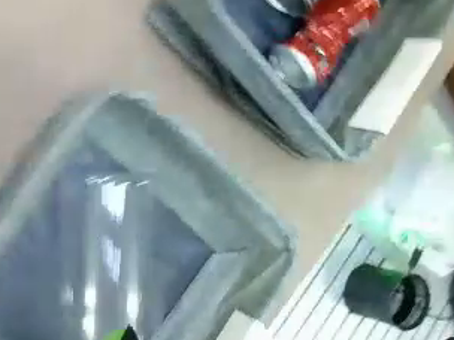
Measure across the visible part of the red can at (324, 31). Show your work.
True size ≈ 5.0 cm
Endpoints: (306, 15), (344, 49)
Apparent size = √((344 − 306)² + (49 − 15)²) = 51 px
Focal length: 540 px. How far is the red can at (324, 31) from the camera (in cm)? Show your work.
Distance = focal length × true size ÷ apparent size = 540 × 5.0 ÷ 51 = 52.9 cm
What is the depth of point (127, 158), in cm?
44.9
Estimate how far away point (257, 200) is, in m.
0.43
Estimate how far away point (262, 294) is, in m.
0.47
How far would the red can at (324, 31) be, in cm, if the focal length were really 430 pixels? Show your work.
Distance = focal length × true size ÷ apparent size = 430 × 5.0 ÷ 51 = 42.2 cm
